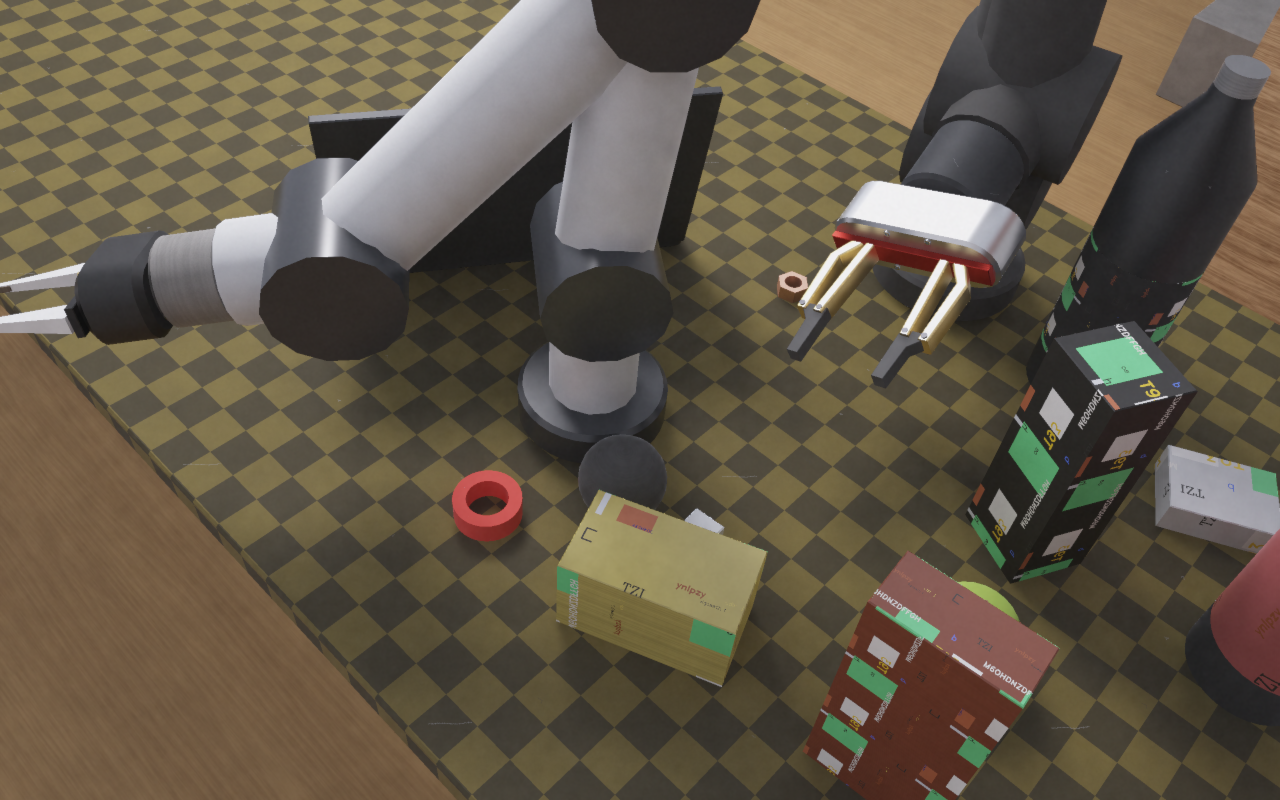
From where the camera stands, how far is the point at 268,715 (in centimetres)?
140.0

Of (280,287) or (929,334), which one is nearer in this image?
(280,287)

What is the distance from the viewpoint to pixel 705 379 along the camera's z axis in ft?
3.02

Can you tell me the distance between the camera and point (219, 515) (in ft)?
2.60

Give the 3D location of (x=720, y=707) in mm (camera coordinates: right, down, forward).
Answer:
(54, 207, 719)

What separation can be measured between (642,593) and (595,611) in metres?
0.05

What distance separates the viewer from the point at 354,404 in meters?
0.87

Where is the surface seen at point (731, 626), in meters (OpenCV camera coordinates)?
(0.058, 0.144, 0.679)

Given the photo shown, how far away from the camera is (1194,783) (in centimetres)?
70.6

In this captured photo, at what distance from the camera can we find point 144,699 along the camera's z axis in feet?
4.60

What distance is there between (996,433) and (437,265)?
516 mm

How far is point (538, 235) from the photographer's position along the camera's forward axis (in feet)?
2.51

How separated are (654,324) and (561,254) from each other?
82mm

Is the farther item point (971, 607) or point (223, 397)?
point (223, 397)

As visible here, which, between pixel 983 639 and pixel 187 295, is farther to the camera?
pixel 187 295

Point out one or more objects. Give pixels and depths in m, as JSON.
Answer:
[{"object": "nut", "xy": [788, 284], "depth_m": 1.005}]

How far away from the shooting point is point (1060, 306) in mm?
889

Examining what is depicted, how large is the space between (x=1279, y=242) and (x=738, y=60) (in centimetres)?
120.0
